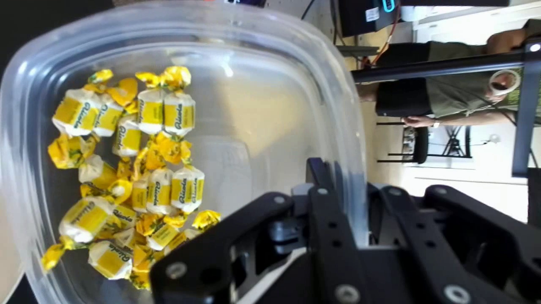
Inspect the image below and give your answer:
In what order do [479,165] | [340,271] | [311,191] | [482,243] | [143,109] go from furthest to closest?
[479,165] → [143,109] → [311,191] → [482,243] → [340,271]

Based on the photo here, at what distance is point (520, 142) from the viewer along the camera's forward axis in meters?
0.594

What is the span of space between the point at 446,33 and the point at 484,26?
36.8 centimetres

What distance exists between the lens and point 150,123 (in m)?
0.196

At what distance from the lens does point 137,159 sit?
20.4 cm

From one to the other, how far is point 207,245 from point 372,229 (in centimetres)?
5.7

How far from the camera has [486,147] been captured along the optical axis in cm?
329.0

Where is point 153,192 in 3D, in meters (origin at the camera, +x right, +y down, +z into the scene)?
(-0.078, 0.026, 0.203)

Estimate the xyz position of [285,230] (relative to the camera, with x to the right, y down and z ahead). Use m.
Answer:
(0.005, 0.030, 0.122)

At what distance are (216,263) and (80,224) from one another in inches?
5.51

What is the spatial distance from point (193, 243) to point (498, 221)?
0.334 feet

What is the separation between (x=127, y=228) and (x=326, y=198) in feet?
0.493

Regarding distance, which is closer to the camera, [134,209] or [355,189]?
[355,189]

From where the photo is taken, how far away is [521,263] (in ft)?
0.298

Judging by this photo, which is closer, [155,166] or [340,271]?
[340,271]

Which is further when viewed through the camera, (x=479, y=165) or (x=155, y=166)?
(x=479, y=165)

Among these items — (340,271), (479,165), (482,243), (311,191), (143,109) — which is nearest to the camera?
(340,271)

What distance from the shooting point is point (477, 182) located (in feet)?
11.049

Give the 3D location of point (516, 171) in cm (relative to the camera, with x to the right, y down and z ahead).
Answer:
(49.2, 3.7, 62.5)

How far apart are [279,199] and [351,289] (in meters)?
0.054

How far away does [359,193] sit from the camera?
0.134m

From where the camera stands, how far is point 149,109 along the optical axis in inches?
7.65

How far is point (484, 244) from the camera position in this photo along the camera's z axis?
10.1 cm
